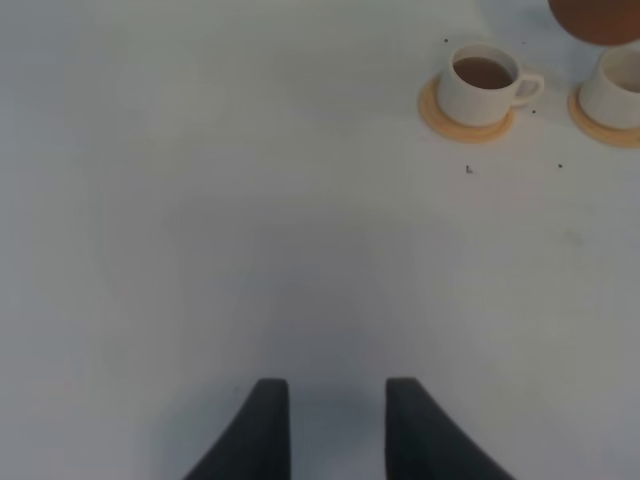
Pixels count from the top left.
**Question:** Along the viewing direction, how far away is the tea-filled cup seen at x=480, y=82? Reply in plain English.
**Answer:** Close to 0.469 m.

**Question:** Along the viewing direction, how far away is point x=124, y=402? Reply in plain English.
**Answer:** Close to 0.350 m.

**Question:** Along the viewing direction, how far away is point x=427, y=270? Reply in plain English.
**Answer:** Close to 0.402 m.

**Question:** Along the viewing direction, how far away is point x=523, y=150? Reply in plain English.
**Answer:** Close to 0.462 m.

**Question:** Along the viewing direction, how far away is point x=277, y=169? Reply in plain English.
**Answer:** Close to 0.441 m.

